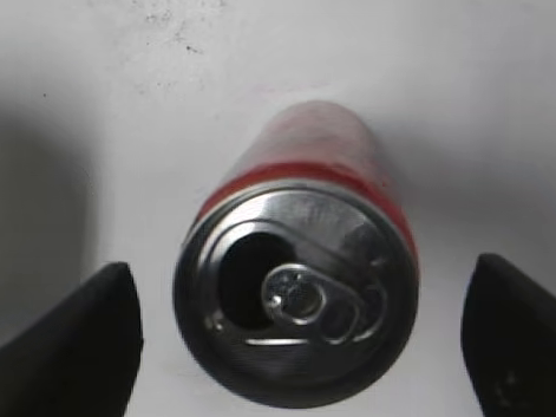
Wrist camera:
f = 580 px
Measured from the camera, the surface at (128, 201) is 27.3 centimetres away.
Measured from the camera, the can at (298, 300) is 12.7 centimetres away.
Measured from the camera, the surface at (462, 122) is 24.9 centimetres away.
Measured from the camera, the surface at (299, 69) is 24.9 centimetres away.
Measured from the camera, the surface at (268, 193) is 12.2 centimetres away.
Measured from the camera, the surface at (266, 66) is 25.0 centimetres away.
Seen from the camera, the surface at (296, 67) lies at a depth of 24.9 centimetres.
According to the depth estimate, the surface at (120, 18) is 25.1 centimetres from the camera.
